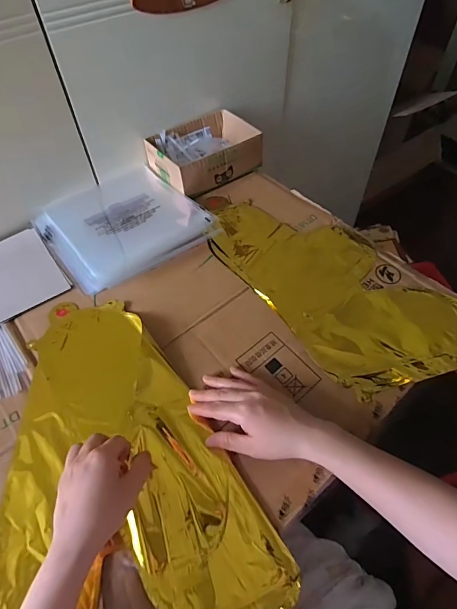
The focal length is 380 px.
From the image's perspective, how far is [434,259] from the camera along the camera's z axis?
2.118 m

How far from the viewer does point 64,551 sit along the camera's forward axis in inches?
12.64

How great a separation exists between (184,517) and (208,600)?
70 millimetres

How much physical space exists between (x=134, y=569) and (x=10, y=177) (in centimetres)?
60.7

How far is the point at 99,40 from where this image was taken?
600 mm

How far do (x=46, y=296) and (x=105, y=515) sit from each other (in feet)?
1.108

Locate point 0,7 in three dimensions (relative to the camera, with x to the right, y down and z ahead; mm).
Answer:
(-329, -430, 536)

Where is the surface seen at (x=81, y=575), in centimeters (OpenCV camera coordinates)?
(-11.7, 21.6, 32.3)

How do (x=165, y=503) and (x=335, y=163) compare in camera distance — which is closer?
(x=165, y=503)

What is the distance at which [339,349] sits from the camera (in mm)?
507

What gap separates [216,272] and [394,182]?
1.920 metres

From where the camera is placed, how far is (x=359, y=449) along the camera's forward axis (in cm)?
40.1

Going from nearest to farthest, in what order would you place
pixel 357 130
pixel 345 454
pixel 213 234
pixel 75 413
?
pixel 345 454, pixel 75 413, pixel 213 234, pixel 357 130

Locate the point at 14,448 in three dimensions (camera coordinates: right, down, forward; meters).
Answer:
(-0.239, 0.160, 0.445)

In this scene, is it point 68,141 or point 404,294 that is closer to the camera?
point 404,294

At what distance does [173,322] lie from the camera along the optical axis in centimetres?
54.1

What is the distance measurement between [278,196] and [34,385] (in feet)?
1.607

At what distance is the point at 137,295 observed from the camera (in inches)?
22.31

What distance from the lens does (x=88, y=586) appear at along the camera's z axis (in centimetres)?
37.3

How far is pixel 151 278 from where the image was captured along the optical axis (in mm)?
586

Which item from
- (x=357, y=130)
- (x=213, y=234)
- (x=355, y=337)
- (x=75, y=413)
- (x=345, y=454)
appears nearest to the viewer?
(x=345, y=454)

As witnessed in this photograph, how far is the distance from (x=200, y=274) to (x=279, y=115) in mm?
500

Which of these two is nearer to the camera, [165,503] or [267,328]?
[165,503]
